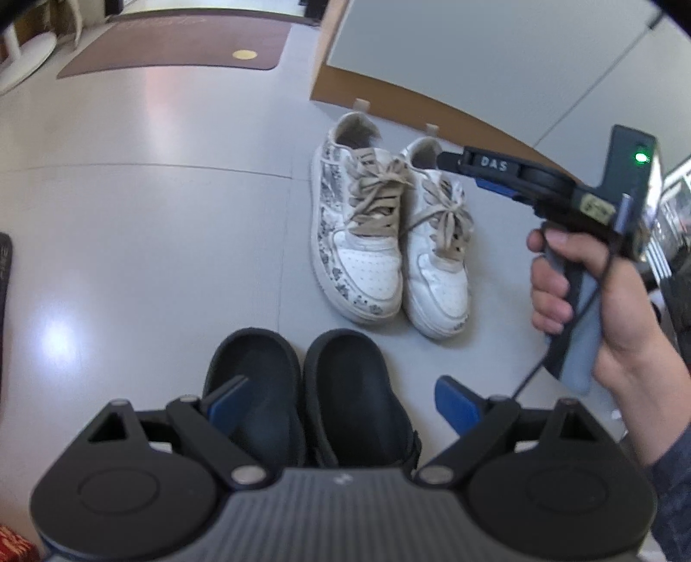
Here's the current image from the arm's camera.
Out of point (x=600, y=276) and point (x=232, y=105), which is closer in? Reply in plain English. -> Of point (x=600, y=276) and point (x=232, y=105), nearest the camera position is point (x=600, y=276).
what depth is point (x=253, y=102) at
Give it in cm. Roughly is fine. Reply in plain English. -> Along the camera's viewing axis, point (x=253, y=102) is 48 centimetres out.
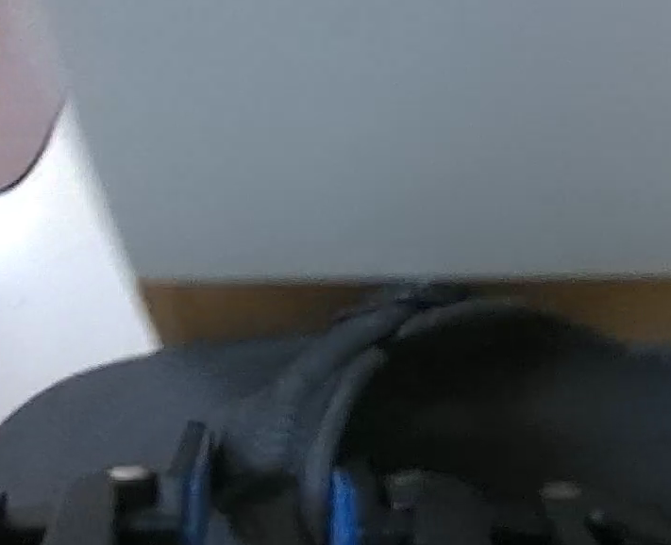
Out of point (x=26, y=385) and point (x=468, y=234), which is closer in? Reply in plain English. -> Of point (x=26, y=385) and point (x=468, y=234), nearest the camera position is point (x=468, y=234).
what depth is point (x=138, y=499) at
Give it in cm. Roughly is fine. Reply in plain English. -> Along the camera's viewing axis, point (x=138, y=499) is 10 centimetres out.
